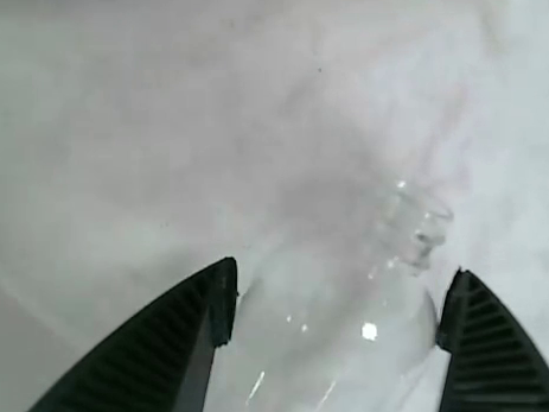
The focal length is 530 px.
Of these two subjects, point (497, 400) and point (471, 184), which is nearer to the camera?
point (497, 400)

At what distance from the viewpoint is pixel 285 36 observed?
123 mm

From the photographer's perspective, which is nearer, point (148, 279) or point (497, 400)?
point (497, 400)

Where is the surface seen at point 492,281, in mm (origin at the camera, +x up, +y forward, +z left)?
(-19, 134, -55)

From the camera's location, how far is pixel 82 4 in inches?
4.91

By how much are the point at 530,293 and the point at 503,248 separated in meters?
0.014

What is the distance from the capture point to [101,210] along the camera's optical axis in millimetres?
138

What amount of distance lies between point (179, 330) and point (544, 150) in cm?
9.1

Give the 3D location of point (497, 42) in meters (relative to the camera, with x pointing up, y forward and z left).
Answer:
(0.036, 0.119, -0.049)

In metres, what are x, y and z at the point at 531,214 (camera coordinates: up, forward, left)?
(-0.002, 0.129, -0.062)

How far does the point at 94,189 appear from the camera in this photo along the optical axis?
0.137 meters

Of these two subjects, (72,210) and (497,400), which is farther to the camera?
(72,210)

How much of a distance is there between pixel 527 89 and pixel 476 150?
0.055 feet

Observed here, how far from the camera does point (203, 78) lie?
0.416ft

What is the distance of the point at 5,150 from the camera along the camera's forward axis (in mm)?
136

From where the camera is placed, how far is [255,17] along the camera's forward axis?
122 millimetres

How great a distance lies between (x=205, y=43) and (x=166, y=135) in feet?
0.078

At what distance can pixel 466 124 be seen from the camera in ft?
0.408

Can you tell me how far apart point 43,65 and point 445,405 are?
0.375 ft

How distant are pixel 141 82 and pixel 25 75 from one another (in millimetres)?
28

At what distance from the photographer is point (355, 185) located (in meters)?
0.131
